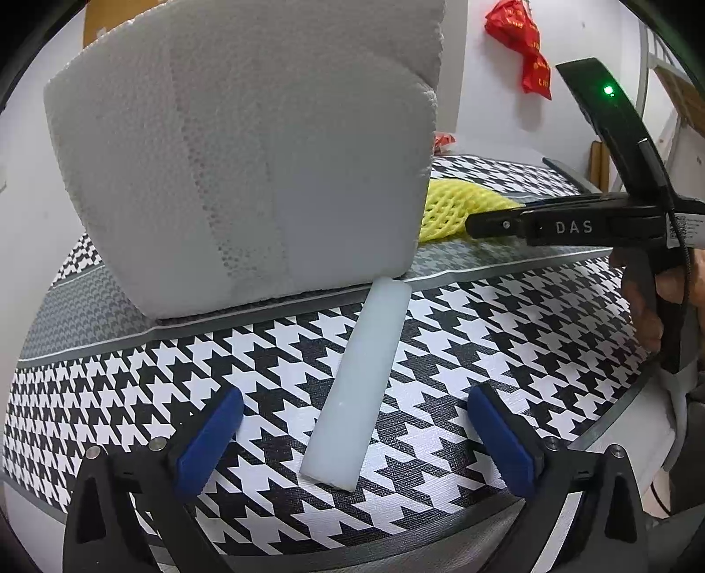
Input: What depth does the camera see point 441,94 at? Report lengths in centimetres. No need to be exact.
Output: 108 centimetres
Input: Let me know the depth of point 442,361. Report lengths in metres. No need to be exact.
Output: 0.18 metres
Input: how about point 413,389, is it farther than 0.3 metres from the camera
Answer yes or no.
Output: No
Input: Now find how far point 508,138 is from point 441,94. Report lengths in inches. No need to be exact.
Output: 18 inches
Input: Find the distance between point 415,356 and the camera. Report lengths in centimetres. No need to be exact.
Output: 18 centimetres
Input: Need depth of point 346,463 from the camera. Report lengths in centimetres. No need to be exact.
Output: 13 centimetres
